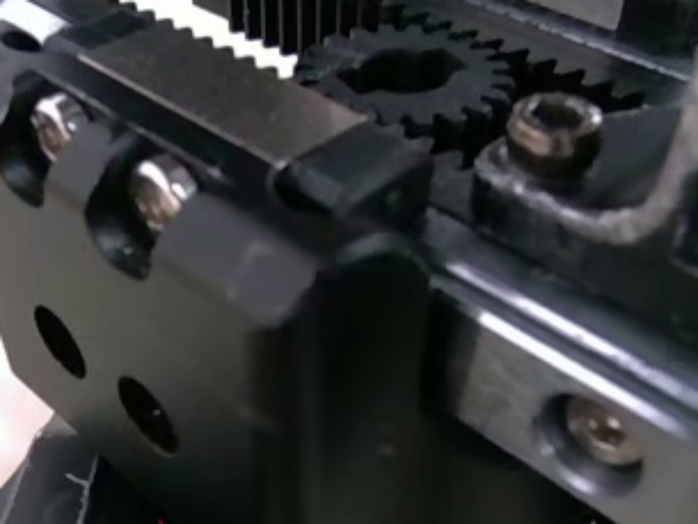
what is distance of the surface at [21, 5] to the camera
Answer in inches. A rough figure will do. Roughly 3 inches.
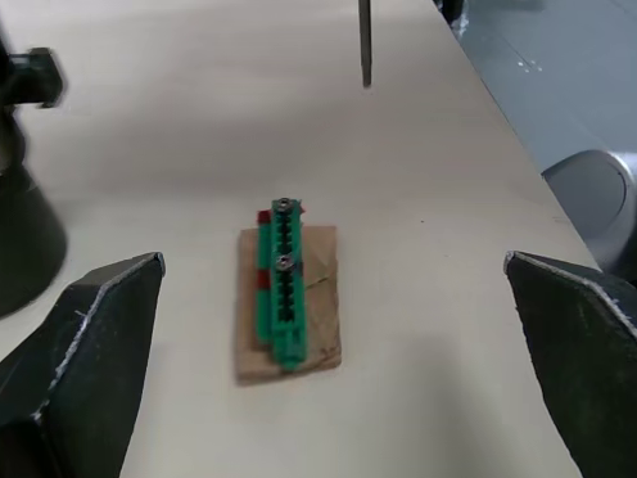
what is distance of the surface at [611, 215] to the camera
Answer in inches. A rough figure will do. Roughly 11 inches.
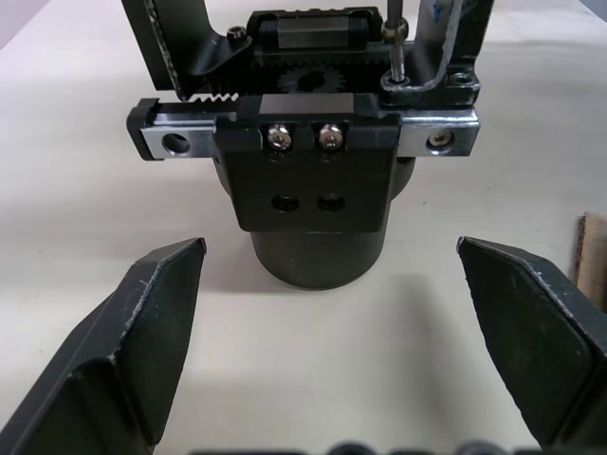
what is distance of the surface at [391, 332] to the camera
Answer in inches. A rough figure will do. Roughly 4 inches.
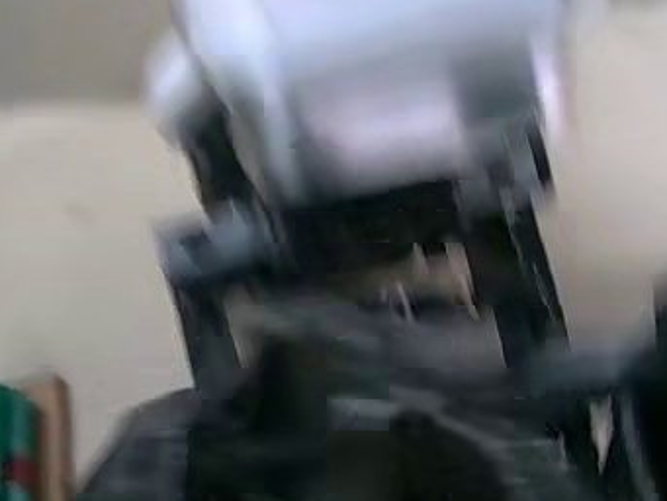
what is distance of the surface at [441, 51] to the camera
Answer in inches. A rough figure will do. Roughly 4 inches.
